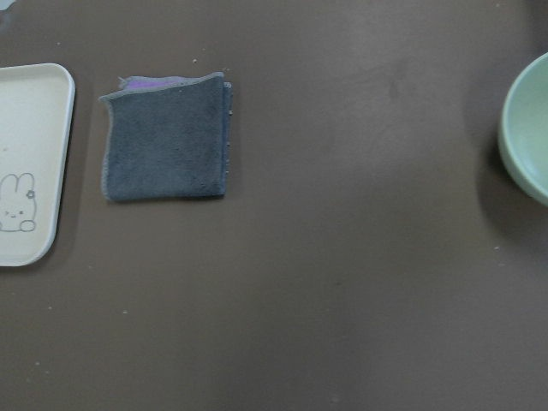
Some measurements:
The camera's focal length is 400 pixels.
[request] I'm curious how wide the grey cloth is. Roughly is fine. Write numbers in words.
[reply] Thirteen centimetres
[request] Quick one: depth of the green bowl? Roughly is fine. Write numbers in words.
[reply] Thirty-two centimetres
